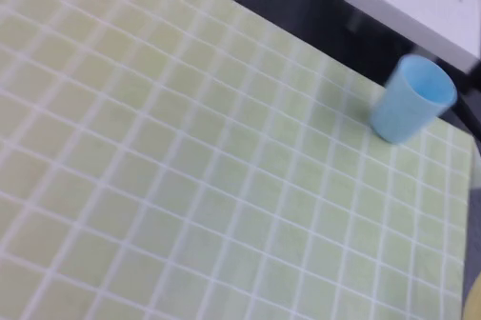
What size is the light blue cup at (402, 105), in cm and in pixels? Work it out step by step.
Physical span ≈ 11.6 cm
Endpoints: (375, 133), (440, 68)
Apparent span = √((440 - 375)² + (133 - 68)²) = 92 px
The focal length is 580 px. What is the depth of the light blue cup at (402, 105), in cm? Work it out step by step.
Depth = focal length × physical span / apparent span = 580 × 11.6 / 92 = 73.1 cm
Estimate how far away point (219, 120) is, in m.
0.671
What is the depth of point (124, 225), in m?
0.537
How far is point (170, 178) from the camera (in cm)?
59.2
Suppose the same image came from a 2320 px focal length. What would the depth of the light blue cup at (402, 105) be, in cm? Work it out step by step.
Depth = focal length × physical span / apparent span = 2320 × 11.6 / 92 = 292.5 cm
